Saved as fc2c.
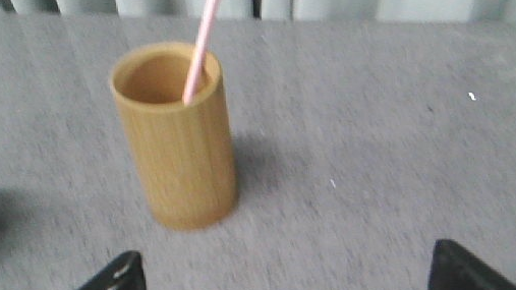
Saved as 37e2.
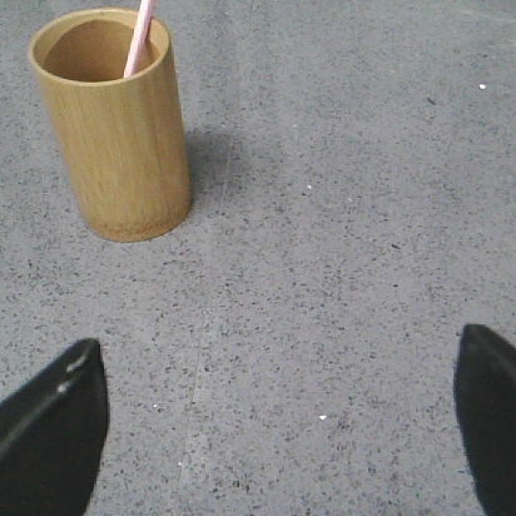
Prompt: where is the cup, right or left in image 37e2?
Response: left

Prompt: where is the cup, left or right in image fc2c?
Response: left

